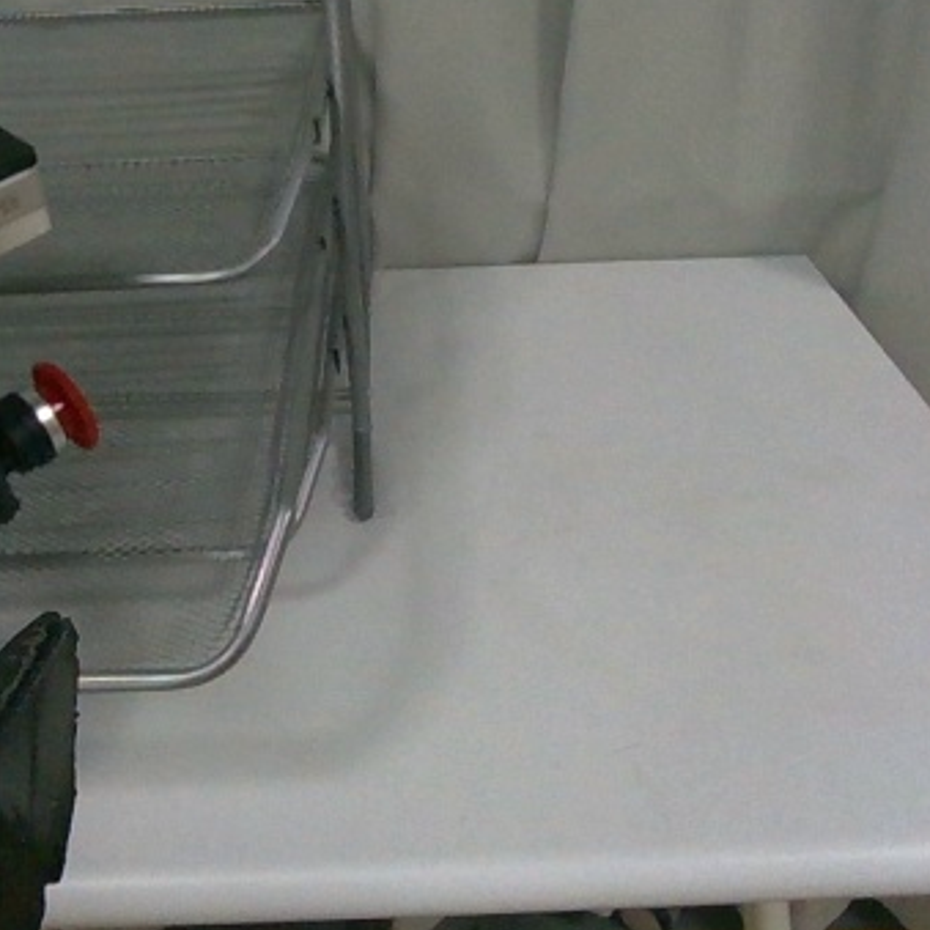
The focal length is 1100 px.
In the left-right direction, how far is the button at (67, 410) from the fingers (centimeters)? A rough figure will do.
=> 13 centimetres left
Approach-axis distance from fingertips to the button at (67, 410), please. Give it in centimeters. A rough figure will do.
=> about 26 centimetres
